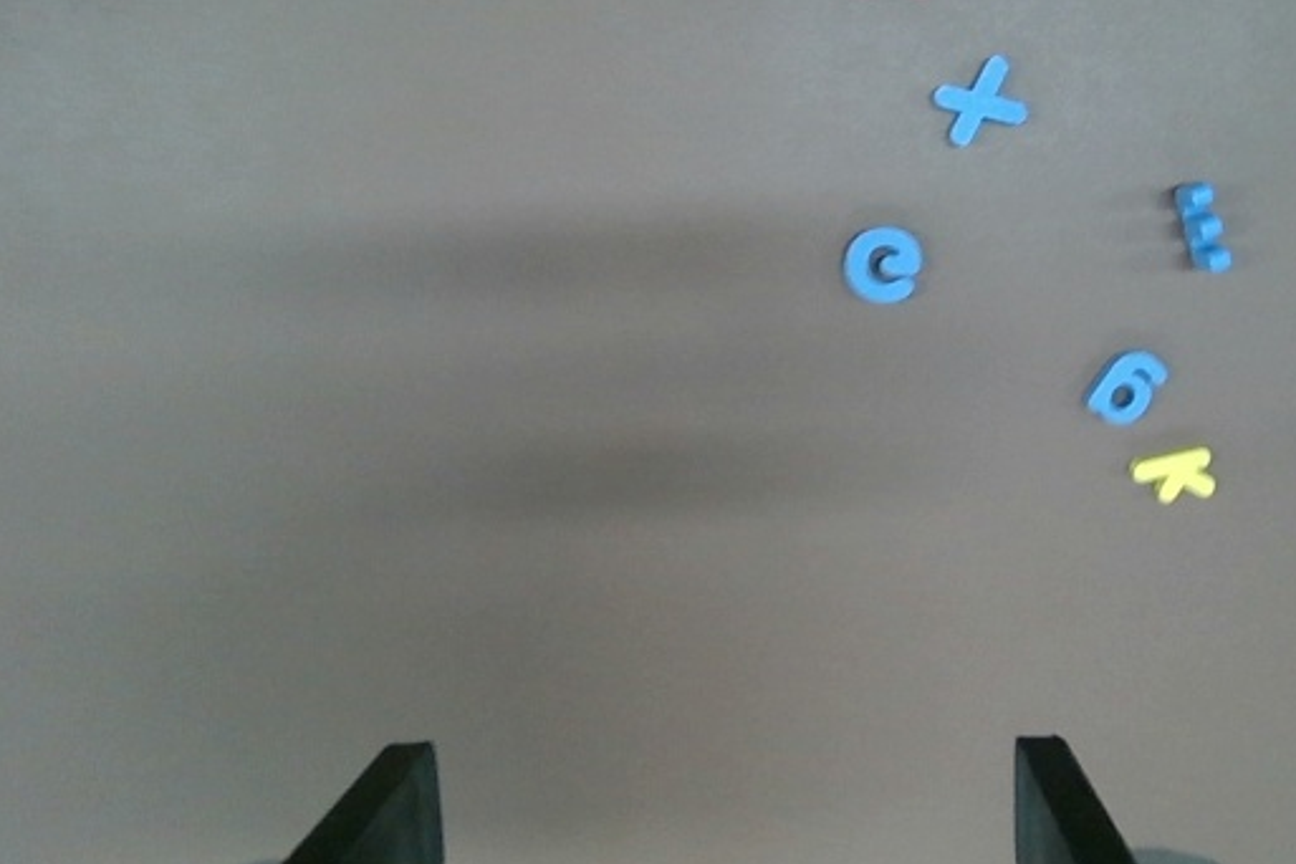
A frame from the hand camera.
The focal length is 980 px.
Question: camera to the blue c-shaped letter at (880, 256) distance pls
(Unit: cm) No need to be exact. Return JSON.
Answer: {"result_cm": 42}

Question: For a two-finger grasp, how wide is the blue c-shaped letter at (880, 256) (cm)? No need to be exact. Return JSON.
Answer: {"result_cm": 3}

